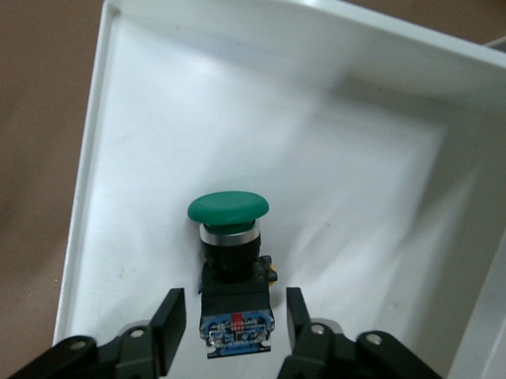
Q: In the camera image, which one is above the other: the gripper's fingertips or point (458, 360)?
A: The gripper's fingertips appear above point (458, 360) in the camera image.
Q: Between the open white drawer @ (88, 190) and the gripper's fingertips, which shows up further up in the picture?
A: The open white drawer @ (88, 190) is further up in the picture.
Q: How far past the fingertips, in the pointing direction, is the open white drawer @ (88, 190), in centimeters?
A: 5.8 cm from the fingertips.
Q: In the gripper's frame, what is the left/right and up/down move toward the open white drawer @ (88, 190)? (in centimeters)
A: Shift 10.6 cm to the left and 5.4 cm up.
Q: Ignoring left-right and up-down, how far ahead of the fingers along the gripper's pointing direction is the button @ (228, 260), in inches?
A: Estimated 0.6 in.
